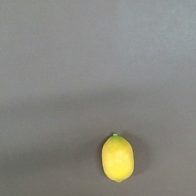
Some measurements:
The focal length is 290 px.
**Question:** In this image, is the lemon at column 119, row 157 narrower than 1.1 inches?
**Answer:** Nope

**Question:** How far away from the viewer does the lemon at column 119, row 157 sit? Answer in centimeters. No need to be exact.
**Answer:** 53

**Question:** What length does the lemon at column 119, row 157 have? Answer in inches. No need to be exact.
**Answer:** 3

